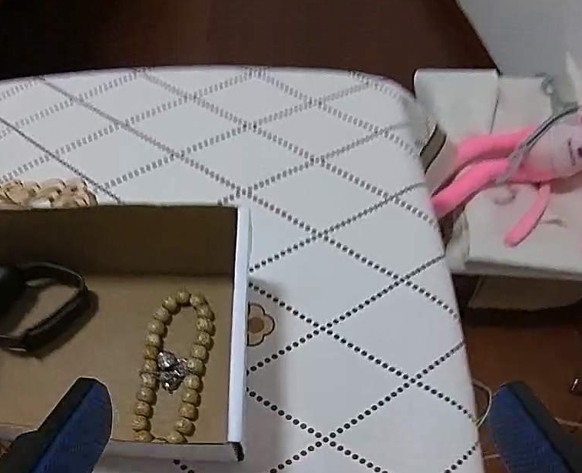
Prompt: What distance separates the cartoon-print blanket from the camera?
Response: not in this picture

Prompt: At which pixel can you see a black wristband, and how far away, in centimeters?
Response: (31,305), 27.2 cm

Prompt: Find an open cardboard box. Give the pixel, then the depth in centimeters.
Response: (239,312), 20.8 cm

